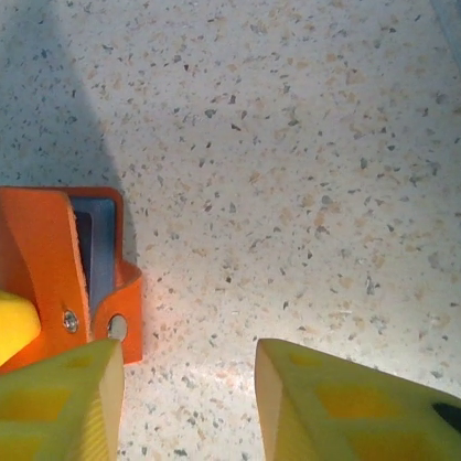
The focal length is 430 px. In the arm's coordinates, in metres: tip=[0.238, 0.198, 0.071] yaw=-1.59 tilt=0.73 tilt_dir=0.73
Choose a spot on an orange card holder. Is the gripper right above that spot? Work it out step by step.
Orange card holder: at (38, 250)
Where the gripper would land: (282, 310)
Offset right in the picture ≈ -0.093 m
Offset up in the picture ≈ 0.019 m
Picture right, in the arm's axes = (cos(yaw), sin(yaw)) = (cos(-1.59), sin(-1.59)) = (-0.019, -1.000)
Picture up, in the arm's axes = (-sin(yaw), cos(yaw)) = (1.000, -0.019)
Move = offset right · picture right + offset up · picture up = -0.093 · (-0.019, -1.000) + 0.019 · (1.000, -0.019) = (0.021, 0.093) m
Goal = tip + move = (0.238, 0.198) + (0.021, 0.093) = (0.259, 0.291) m
Length of the move = √(0.021² + 0.093²) = 0.095 m
Lined up (within 0.02 m)? 0.095 ≥ 0.02, so no
